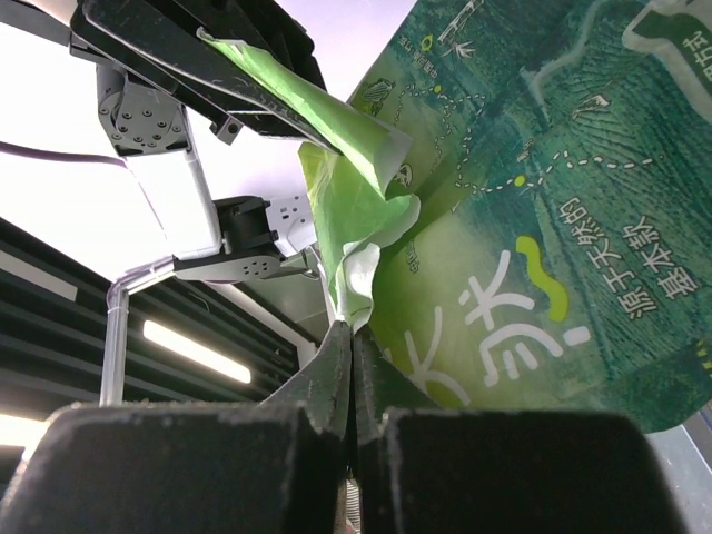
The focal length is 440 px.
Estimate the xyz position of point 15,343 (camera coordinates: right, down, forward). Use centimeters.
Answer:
(-130.9, 27.1, 163.3)

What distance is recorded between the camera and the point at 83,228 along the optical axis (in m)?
0.914

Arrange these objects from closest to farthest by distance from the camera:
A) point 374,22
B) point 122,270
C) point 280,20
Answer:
point 280,20
point 374,22
point 122,270

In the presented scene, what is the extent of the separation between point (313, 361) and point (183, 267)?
0.433 metres

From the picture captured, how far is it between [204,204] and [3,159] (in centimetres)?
56.2

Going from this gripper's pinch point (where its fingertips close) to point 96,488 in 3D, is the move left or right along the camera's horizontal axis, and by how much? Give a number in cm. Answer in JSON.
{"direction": "left", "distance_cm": 1.7}

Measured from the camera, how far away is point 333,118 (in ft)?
0.534

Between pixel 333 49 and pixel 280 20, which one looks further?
pixel 333 49

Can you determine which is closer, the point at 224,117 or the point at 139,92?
the point at 224,117

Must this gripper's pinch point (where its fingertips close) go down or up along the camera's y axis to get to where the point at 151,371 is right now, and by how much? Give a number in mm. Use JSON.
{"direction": "down", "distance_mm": 509}

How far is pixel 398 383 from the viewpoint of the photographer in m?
0.090

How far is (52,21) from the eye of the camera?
0.256 meters

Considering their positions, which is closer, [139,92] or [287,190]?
[139,92]

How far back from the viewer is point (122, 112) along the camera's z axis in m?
0.300

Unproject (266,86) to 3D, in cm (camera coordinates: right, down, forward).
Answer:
(-4.1, -8.1, 19.0)

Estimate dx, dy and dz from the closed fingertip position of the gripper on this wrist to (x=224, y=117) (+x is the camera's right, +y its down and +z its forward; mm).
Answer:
(-76, -108, 99)

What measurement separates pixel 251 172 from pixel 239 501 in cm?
89.2

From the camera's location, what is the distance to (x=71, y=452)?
32mm

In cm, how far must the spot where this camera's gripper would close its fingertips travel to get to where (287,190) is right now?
83.2

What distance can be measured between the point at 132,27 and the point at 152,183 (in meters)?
0.209

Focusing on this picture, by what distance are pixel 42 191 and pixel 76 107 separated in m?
0.215

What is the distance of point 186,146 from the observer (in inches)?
13.85

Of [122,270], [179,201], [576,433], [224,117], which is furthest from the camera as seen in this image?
[122,270]

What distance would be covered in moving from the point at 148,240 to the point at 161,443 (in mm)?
1081

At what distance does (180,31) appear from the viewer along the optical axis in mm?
188

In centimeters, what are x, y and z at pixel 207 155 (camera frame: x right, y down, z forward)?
(-28.5, -21.7, 80.9)

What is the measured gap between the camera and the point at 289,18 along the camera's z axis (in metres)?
0.232
